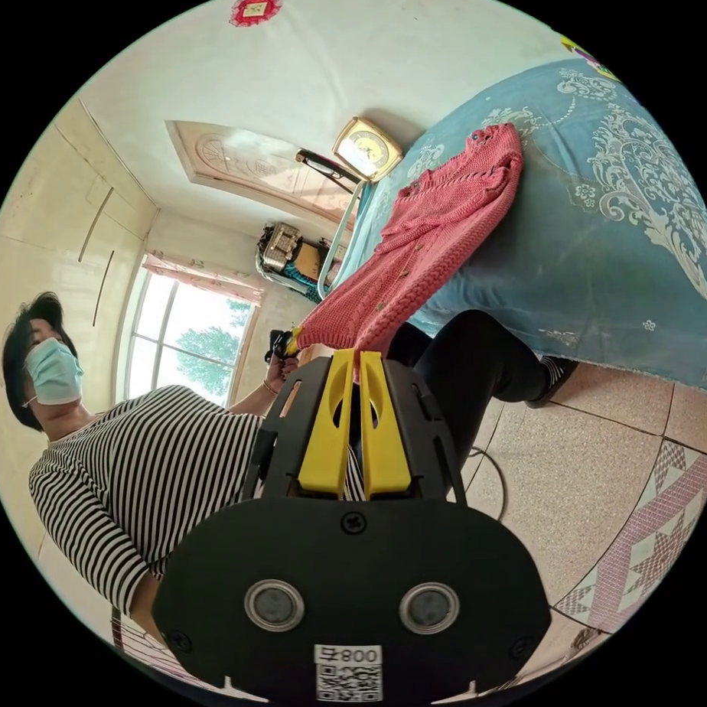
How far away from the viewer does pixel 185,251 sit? I'd estimate 7.9ft.
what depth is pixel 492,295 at I'd estimate 1.1ft.
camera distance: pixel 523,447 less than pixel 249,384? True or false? true
